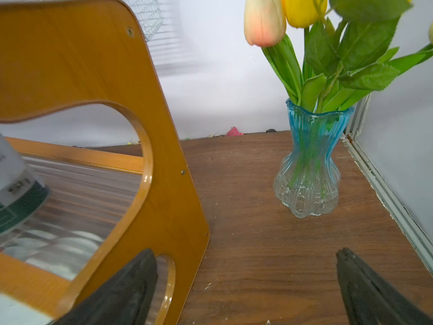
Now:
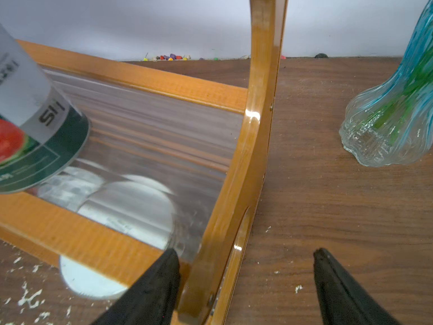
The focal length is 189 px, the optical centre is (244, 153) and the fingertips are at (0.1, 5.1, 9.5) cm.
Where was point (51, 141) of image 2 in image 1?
[13, 205]
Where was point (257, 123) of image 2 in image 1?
[149, 182]
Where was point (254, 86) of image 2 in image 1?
[146, 156]
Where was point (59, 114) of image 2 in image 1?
[25, 186]
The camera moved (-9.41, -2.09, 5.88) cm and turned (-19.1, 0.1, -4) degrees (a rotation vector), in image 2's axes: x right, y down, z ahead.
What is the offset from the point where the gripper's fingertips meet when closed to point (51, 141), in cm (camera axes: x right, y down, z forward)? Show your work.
In image 1: (13, 205)
Lens distortion: small
Without the rotation = (13, 205) rotated by (19.1, -0.1, 4) degrees = (16, 125)
Shift in x = 16 - 51 = -35 px
Pixels from centre = 16 - 244 = -228 px
Depth = (focal length · move right - pixels from centre · move ahead) / shift = (189 · (-9.41) - (-228) · 5.88) / (-35) = (-1778.49 - (-1340.64)) / (-35) = -437.85 / (-35) = 12.5 cm
Right of the camera = (x - centre x) · depth / focal length = (51 - 244) · 12.5 / 189 = -12.8 cm
Down from the camera = (y - centre y) · depth / focal length = (141 - 153) · 12.5 / 189 = -0.8 cm
From the fingertips = (right, down, depth) - fingertips = (-12.8, -0.8, 12.5) - (0.1, 5.1, 9.5) = (-12.9, -5.9, 3.0) cm
Between the fingers? no
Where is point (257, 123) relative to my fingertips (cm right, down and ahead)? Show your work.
In image 1: (149, 182)
Lens distortion: small
Without the rotation = (149, 182) rotated by (19.1, -0.1, 4) degrees = (148, 112)
Shift in x = 148 - 257 = -109 px
Pixels from centre = 148 - 244 = -96 px
Depth = (focal length · move right - pixels from centre · move ahead) / shift = (189 · (-9.41) - (-96) · 5.88) / (-109) = (-1778.49 - (-564.48)) / (-109) = -1214.01 / (-109) = 11.1 cm
Right of the camera ≈ 0.8 cm
Down from the camera ≈ -1.6 cm
From the fingertips = (right, down, depth) - fingertips = (0.8, -1.6, 11.1) - (0.1, 5.1, 9.5) = (0.7, -6.7, 1.6) cm
Between the fingers? no
